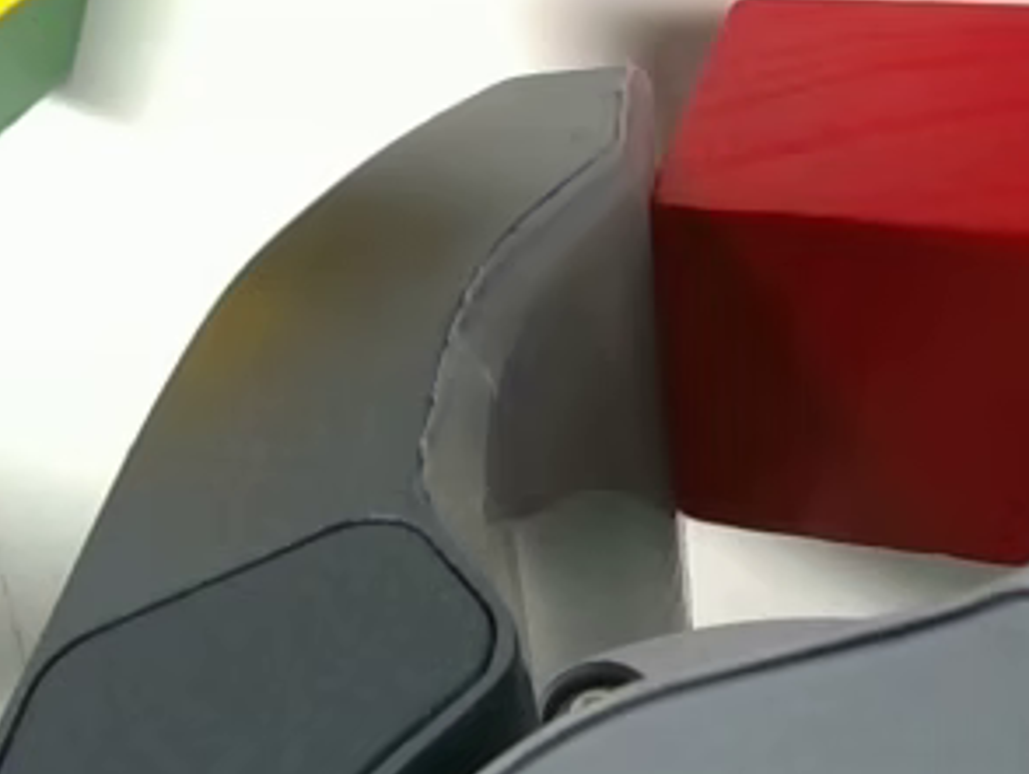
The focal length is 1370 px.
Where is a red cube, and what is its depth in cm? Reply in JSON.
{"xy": [890, 173], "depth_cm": 11.8}
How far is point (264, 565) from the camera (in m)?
0.08
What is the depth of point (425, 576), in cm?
7.4
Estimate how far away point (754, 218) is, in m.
0.12
